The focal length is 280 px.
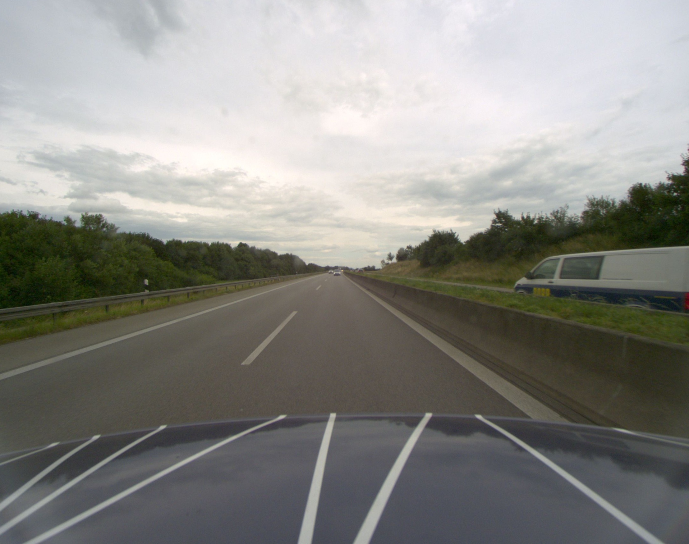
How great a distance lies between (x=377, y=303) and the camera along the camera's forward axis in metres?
13.4

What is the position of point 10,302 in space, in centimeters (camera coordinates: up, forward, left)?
(-244, 2148, 2667)

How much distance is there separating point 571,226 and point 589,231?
107 inches

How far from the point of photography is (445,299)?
8.25 m

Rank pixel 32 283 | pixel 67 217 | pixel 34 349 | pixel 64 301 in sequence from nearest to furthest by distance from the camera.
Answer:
pixel 34 349 → pixel 32 283 → pixel 64 301 → pixel 67 217

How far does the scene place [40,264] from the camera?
1031 inches

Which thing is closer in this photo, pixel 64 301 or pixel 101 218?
pixel 64 301

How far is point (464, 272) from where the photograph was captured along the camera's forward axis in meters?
45.7

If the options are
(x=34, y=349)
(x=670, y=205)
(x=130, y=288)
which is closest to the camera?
(x=34, y=349)

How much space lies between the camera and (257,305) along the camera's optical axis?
13.8 metres

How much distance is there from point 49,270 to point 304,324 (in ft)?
89.0

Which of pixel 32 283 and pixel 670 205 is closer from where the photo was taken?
pixel 670 205

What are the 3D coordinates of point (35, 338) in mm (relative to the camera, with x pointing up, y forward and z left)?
(-1769, 7180, 8219)

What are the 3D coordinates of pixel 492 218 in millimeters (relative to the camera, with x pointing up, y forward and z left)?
(7827, 42736, -21682)

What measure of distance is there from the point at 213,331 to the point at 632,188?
33.5 meters

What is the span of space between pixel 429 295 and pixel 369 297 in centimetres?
753

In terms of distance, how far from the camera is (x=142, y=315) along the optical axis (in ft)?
36.6

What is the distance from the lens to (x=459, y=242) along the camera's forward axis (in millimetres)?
56555

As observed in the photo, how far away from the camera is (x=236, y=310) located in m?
12.0

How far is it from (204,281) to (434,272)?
143ft

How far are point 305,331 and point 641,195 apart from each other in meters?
29.1

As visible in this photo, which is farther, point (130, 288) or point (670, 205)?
point (130, 288)

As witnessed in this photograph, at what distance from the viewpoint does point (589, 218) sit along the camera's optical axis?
31352mm
